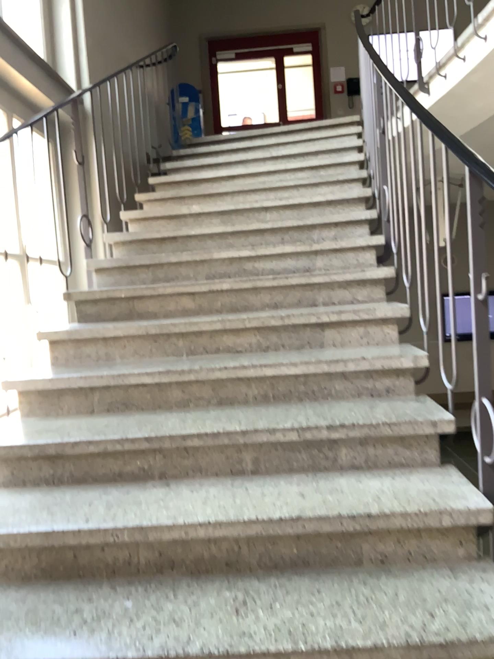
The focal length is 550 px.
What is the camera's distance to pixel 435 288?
1870 mm

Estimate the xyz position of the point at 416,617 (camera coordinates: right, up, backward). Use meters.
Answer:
(0.39, -0.67, -1.26)

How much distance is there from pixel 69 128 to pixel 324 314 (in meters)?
1.90

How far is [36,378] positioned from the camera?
7.11ft

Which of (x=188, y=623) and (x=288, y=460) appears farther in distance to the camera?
(x=288, y=460)

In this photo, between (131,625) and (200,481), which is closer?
(131,625)

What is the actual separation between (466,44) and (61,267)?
2.67 m

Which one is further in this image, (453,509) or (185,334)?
(185,334)

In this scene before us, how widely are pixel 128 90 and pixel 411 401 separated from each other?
3.21 m

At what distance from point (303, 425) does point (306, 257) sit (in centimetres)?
131

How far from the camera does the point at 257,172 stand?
399cm

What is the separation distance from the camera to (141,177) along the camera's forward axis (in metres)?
4.37

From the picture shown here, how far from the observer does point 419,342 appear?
2268 millimetres

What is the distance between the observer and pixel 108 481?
1.83m

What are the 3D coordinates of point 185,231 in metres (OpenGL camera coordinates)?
(-0.36, 0.53, -3.28)

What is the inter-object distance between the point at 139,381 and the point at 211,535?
770 mm

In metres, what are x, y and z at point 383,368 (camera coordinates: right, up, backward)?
(0.52, -0.17, -2.12)

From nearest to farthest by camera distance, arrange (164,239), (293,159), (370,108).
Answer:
(370,108) → (164,239) → (293,159)

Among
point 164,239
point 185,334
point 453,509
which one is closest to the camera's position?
point 453,509

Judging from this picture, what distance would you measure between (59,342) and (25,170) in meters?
1.33

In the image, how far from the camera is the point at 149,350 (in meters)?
2.35

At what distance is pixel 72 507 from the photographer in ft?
5.49

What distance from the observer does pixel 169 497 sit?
1.69m
